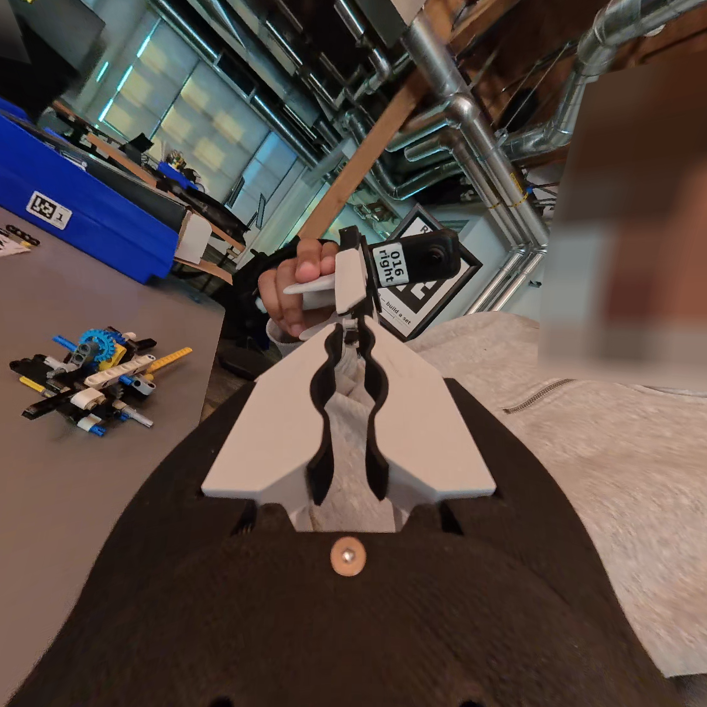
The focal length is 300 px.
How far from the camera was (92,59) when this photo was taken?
13.625 feet

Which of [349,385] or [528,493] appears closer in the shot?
[528,493]

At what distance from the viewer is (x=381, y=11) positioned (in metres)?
2.070

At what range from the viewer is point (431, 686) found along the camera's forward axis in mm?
38

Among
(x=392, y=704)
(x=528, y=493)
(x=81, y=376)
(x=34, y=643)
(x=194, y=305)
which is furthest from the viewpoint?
(x=194, y=305)

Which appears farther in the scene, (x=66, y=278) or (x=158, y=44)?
(x=158, y=44)

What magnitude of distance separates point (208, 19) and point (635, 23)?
5.029 m

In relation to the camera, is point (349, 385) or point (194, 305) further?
point (194, 305)

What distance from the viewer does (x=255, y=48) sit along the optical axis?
3983mm

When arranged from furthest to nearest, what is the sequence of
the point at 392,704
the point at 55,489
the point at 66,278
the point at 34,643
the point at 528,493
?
the point at 66,278
the point at 55,489
the point at 34,643
the point at 528,493
the point at 392,704

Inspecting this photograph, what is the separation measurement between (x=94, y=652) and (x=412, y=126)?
3.400 metres

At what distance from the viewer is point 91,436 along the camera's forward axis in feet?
0.665

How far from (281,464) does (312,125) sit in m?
5.750

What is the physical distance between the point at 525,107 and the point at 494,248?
1.214m

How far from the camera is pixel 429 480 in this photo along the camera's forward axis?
0.217ft

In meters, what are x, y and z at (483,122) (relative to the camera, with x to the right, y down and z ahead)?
(0.976, -1.726, 2.229)

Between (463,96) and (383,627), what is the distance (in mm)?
2957

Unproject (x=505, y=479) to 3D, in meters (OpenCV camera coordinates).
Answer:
(0.034, 0.028, 0.067)

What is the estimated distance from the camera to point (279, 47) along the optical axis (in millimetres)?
3585

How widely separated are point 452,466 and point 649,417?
0.289 metres

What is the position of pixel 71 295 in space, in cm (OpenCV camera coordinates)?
(-31.2, -6.4, 32.8)

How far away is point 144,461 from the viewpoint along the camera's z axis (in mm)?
213

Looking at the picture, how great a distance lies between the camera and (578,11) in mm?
2052
